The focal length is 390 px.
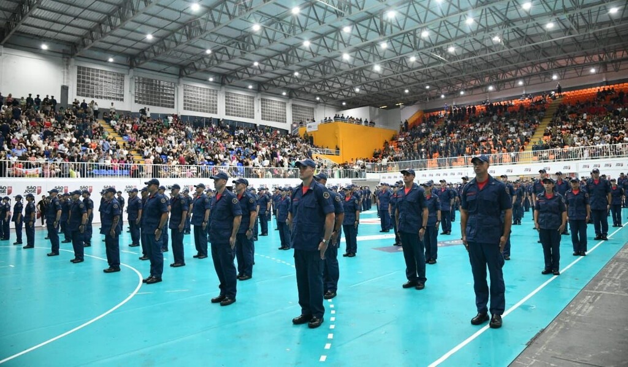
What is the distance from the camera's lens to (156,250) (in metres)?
7.10

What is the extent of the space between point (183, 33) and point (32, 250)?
15.3m

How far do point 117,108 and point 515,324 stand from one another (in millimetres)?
28687

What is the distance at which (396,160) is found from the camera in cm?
3244

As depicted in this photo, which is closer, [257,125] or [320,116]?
[257,125]

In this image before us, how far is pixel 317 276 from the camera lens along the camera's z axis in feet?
15.2

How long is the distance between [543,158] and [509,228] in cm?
2167

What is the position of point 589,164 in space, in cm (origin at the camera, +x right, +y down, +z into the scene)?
(1478, -102, 2112)

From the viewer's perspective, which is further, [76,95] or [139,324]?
[76,95]

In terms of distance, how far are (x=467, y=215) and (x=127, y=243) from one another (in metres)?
11.1

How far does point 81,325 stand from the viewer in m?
4.89

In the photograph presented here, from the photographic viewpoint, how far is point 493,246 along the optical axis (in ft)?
14.9

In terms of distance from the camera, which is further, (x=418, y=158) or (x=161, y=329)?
(x=418, y=158)

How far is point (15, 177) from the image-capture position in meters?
16.3

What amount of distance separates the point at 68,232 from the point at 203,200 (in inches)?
271

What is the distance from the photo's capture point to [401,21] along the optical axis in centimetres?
2233

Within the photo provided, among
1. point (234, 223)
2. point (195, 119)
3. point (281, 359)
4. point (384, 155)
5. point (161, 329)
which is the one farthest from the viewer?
point (384, 155)

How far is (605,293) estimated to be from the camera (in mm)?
5684

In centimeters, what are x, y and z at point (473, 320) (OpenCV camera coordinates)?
(184, 159, 454)

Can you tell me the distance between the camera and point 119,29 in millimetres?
22000

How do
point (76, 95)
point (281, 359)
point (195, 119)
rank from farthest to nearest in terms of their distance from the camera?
point (195, 119) → point (76, 95) → point (281, 359)

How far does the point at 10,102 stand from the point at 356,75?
23.0 meters

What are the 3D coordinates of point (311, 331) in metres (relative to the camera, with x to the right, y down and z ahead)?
(-0.02, 1.69, 4.51)
